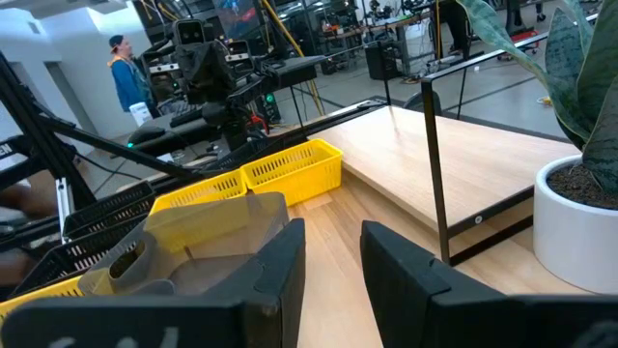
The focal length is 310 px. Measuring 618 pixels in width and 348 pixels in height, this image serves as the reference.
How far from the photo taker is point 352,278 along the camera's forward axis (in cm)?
32.1

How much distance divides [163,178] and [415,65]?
11.011ft

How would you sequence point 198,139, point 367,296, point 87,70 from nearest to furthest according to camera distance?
point 367,296
point 198,139
point 87,70

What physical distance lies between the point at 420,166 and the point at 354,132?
0.701 ft

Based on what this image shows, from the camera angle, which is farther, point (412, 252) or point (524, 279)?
point (524, 279)

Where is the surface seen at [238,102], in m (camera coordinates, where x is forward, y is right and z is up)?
(0.686, -0.151, 0.159)

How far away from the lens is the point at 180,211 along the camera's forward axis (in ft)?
1.31

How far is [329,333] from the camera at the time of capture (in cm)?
27.0

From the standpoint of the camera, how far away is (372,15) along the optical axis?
358.2 cm

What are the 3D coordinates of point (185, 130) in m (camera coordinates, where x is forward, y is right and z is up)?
(0.984, -0.381, 0.143)

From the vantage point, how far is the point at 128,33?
12.954 ft

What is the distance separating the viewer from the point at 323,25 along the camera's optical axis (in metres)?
3.73

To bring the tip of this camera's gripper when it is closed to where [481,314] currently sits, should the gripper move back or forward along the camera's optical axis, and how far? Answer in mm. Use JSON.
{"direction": "back", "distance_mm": 63}

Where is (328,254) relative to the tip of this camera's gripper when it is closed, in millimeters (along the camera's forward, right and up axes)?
(256, 15, -74)

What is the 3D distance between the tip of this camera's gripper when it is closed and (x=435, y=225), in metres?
0.22

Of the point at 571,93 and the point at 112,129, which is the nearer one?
the point at 571,93

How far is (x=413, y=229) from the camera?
365 mm

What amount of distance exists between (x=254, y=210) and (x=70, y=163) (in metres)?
0.51

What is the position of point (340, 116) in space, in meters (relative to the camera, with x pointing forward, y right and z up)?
(0.808, 0.086, 0.152)

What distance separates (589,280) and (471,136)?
248 mm

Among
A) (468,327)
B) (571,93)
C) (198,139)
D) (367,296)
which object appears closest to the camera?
(468,327)

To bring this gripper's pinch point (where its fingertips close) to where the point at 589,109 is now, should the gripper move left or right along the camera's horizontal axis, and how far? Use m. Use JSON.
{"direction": "right", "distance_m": 0.176}

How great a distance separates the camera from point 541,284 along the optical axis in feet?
0.84

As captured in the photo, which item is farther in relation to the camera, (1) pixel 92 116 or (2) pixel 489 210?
(1) pixel 92 116

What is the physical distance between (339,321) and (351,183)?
10.39 inches

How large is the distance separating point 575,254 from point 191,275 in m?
0.38

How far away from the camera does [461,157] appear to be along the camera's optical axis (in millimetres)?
391
